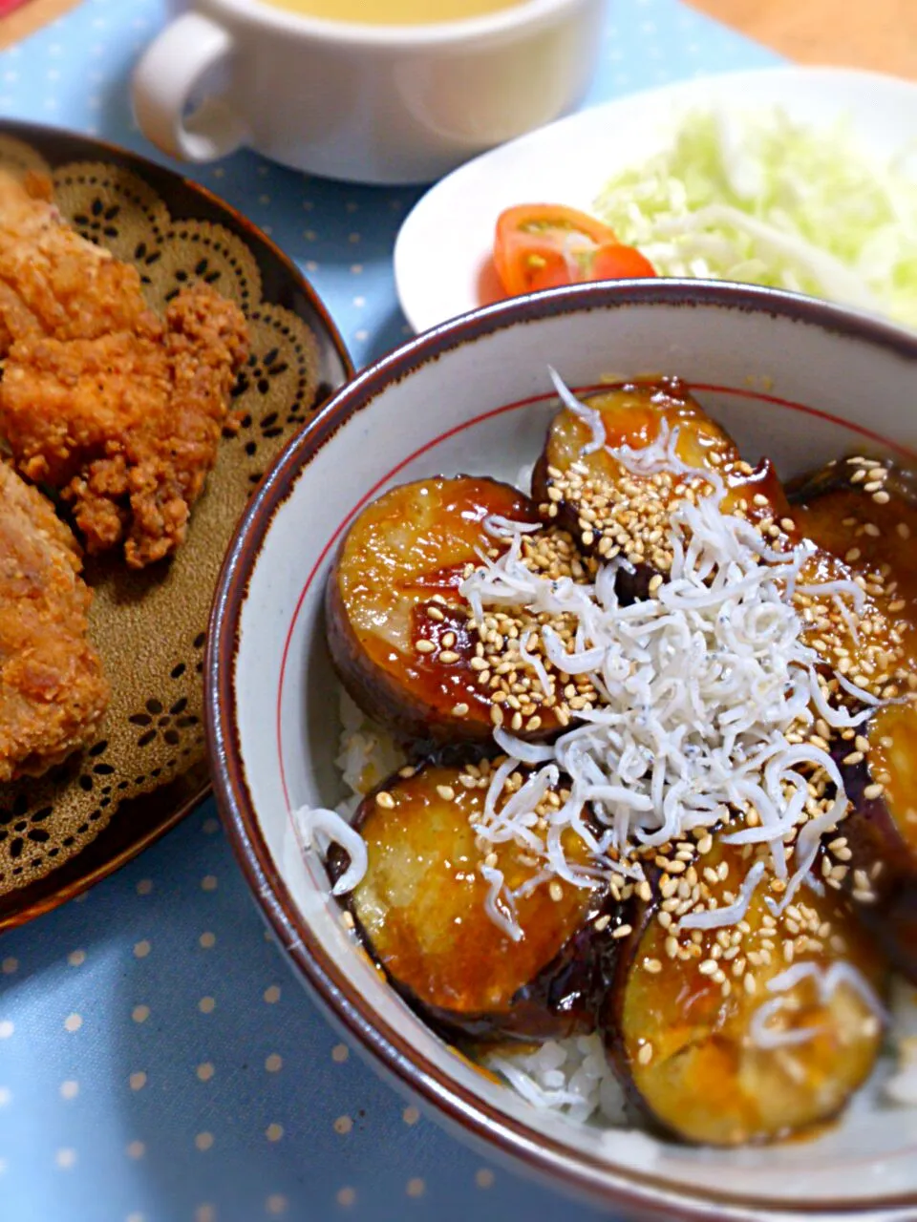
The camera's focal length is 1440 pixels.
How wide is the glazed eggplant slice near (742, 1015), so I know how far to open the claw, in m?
About 0.046 m, judging by the image.
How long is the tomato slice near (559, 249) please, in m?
It's about 0.040 m long.
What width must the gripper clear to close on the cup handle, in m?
Probably around 0.023 m.
